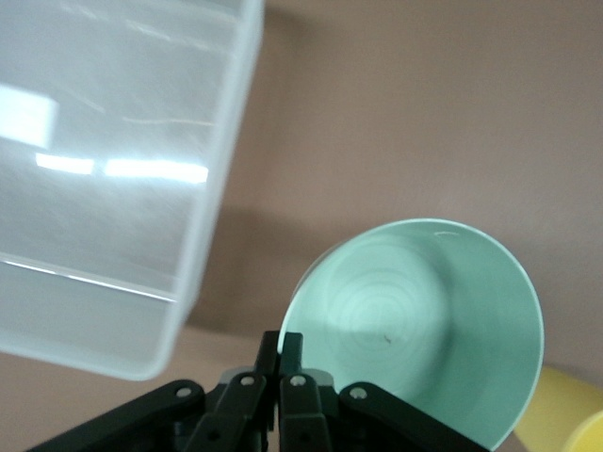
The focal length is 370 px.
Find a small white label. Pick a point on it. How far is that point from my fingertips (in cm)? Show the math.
Where the fingertips would meet: pixel (281, 368), depth ~ 16.4 cm
Small white label: pixel (28, 113), depth ~ 26.1 cm
Ahead = object depth - fingertip depth = 26.1 - 16.4 = 9.7 cm
Right of the fingertips ~ -18.9 cm
Down from the fingertips ~ -14.6 cm
Distance = sqrt(ahead**2 + right**2 + down**2) = sqrt(9.7**2 + (-18.9)**2 + (-14.6)**2) = 25.8 cm
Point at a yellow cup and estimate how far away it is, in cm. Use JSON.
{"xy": [562, 421], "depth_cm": 23.4}
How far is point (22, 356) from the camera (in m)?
0.274
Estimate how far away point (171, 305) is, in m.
0.275
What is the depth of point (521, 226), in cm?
29.3
